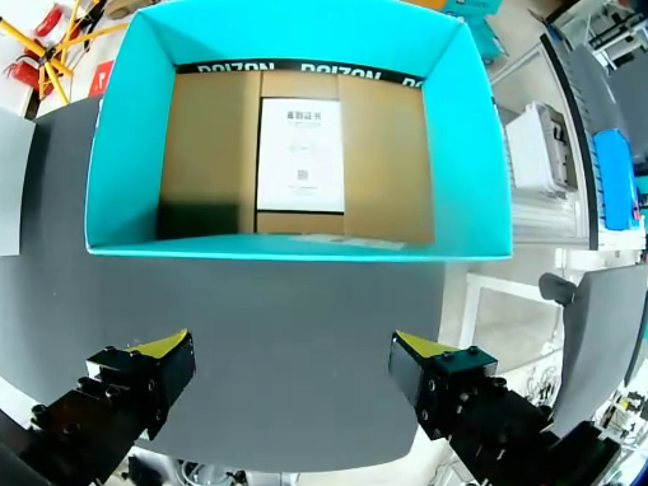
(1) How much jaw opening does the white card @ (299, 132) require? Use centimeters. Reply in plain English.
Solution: The true width of the white card @ (299, 132) is 11 centimeters.
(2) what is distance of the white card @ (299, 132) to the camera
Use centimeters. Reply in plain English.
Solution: The camera is separated from the white card @ (299, 132) by 35 centimeters.
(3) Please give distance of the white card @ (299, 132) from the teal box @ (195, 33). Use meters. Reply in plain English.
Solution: The real-world distance between the white card @ (299, 132) and the teal box @ (195, 33) is approximately 0.20 meters.
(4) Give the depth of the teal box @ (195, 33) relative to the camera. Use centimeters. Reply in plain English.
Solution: The teal box @ (195, 33) appears at a camera distance of 25 centimeters.
